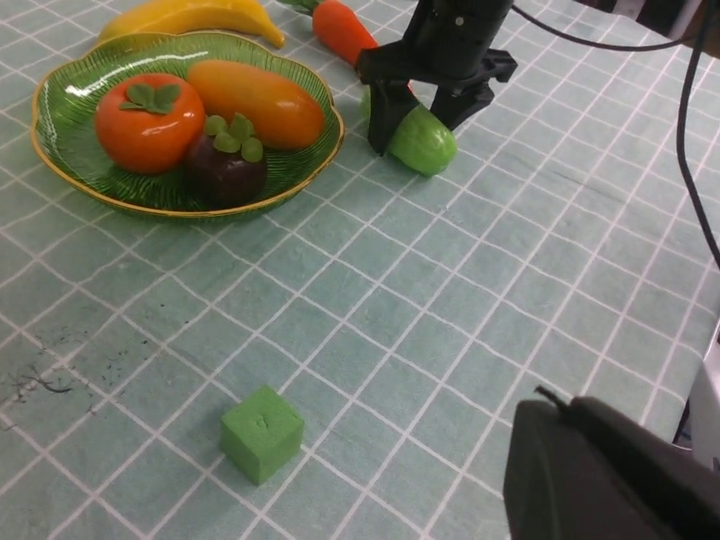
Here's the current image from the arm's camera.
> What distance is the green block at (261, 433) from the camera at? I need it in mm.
378 mm
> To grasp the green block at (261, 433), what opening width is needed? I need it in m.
0.049 m
